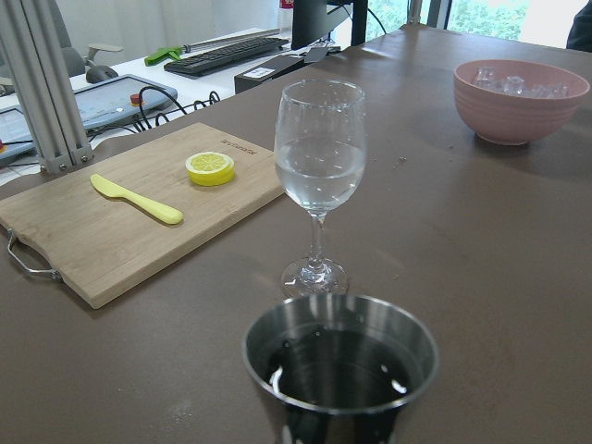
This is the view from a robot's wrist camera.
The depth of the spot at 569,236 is 19.9 inches.
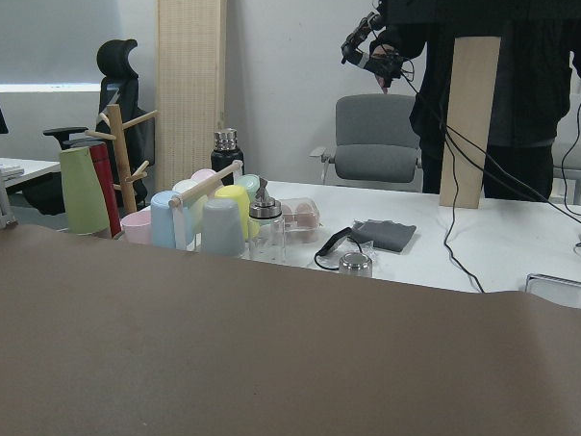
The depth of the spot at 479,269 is 32.8 inches.
